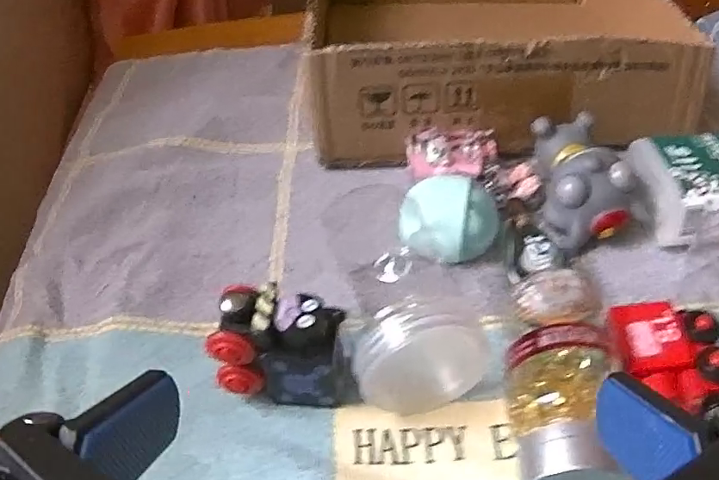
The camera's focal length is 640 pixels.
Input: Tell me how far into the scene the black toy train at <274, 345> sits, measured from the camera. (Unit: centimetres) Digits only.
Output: 23.8
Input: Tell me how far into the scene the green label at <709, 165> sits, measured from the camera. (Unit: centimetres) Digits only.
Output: 31.5
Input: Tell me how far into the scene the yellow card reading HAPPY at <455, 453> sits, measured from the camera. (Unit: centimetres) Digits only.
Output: 24.1
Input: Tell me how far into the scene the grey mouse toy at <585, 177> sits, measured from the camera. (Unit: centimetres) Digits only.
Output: 31.8
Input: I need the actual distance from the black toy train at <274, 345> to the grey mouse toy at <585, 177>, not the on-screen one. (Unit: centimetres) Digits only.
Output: 17.9
